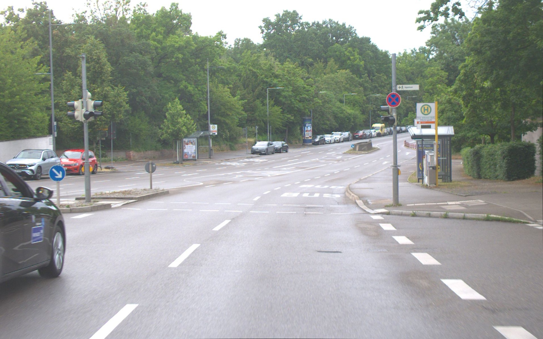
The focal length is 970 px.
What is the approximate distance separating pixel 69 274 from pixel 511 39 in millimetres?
27373

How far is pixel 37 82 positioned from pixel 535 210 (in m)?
50.4

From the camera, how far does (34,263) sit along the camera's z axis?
1011 centimetres

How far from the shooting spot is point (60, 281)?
37.5 feet

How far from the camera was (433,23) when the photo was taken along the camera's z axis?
128ft

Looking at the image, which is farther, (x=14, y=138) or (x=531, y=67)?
(x=14, y=138)

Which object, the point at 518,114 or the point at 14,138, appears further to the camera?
the point at 14,138

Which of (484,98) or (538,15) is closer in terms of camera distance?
(538,15)

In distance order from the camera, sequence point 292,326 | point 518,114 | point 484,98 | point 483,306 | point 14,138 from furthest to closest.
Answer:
1. point 14,138
2. point 518,114
3. point 484,98
4. point 483,306
5. point 292,326

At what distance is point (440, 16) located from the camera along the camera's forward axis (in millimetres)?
38742

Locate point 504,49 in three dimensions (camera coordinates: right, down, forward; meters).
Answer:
(8.86, -4.39, 36.60)

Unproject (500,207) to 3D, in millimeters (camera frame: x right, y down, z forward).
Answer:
(5641, 1001, 23717)

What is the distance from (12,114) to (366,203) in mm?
41222

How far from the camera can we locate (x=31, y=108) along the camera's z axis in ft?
218

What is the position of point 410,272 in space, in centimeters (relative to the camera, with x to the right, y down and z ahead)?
(178, 134, 1228)

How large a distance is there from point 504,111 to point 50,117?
1471 inches

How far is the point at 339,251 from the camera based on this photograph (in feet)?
49.4

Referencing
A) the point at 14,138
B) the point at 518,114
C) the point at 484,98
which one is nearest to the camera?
the point at 484,98

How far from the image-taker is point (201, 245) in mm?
15694

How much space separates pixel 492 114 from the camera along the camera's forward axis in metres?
51.8

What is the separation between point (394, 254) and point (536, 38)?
25.4m

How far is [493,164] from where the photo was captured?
171 feet

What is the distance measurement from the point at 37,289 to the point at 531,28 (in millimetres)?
28022
